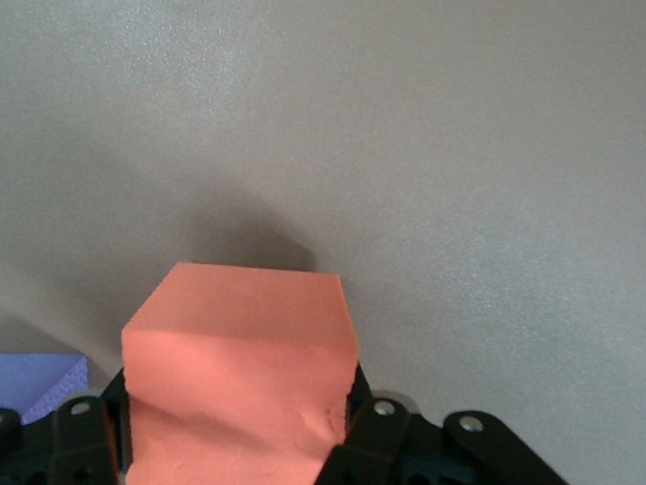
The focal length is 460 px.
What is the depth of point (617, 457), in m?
0.20
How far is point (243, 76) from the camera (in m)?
0.18
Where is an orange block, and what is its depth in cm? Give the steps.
Location: (240, 355)
Edges: (125, 374), (354, 374)
Apparent span = 354 - 125 = 229 px
Physical span ~ 6.1 cm
Depth = focal length * physical span / apparent span = 460 * 6.1 / 229 = 12.3 cm
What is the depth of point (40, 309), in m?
0.20
